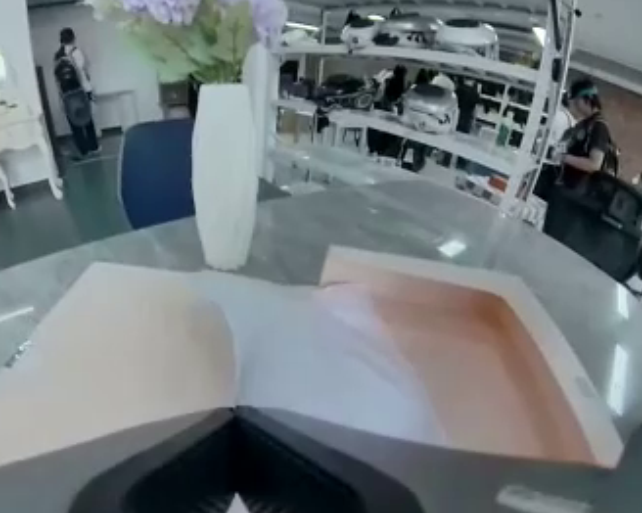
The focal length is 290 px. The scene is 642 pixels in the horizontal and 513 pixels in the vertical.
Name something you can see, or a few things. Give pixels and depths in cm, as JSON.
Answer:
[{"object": "sheet", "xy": [327, 349], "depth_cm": 27.2}, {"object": "tray", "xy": [472, 357], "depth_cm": 28.4}]

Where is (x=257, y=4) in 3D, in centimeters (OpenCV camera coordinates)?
(-3.7, -20.5, 19.7)

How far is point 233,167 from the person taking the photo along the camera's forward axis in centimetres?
29.0

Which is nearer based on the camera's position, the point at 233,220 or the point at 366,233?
the point at 233,220

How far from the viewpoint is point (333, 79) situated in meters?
2.094

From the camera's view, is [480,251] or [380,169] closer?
[480,251]

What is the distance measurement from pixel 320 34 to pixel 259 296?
9.593 ft

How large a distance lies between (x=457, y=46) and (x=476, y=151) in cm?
53.5

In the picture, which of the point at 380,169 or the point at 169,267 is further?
the point at 380,169

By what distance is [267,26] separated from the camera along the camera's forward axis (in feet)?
0.700

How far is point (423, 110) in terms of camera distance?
1642 mm

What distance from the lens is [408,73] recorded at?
2.133 meters

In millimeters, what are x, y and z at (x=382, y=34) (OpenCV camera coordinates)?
(440, -1303, 1596)

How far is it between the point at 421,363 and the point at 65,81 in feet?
13.714

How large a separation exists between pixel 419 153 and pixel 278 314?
3.531m

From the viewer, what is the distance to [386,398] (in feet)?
0.777

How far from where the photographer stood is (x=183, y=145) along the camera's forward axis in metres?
0.882

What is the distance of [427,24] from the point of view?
151.6 centimetres
